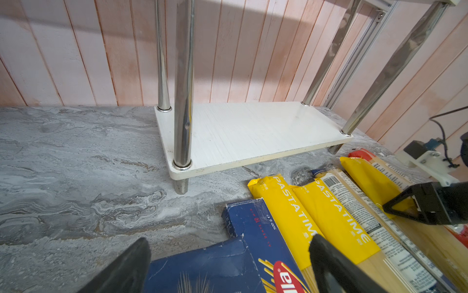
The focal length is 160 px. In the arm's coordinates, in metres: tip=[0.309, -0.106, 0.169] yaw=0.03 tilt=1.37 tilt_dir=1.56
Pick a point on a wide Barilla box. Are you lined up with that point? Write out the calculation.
Wide Barilla box: at (249, 221)
Spot straight below the gripper: below the picture
Offset right in the picture ≈ 0.055 m
Offset up in the picture ≈ 0.086 m
Picture right, in the arm's axes = (cos(yaw), sin(yaw)) = (cos(0.03), sin(0.03)) = (1.000, 0.030)
Picture up, in the arm's axes = (-sin(yaw), cos(yaw)) = (-0.030, 1.000)
Move = offset right · picture right + offset up · picture up = 0.055 · (1.000, 0.030) + 0.086 · (-0.030, 1.000) = (0.052, 0.088) m
Goal = tip + move = (0.309, -0.106) + (0.052, 0.088) = (0.361, -0.018) m
Length of the move = √(0.052² + 0.088²) = 0.102 m
Lined up (within 0.02 m)? 0.102 ≥ 0.02, so no
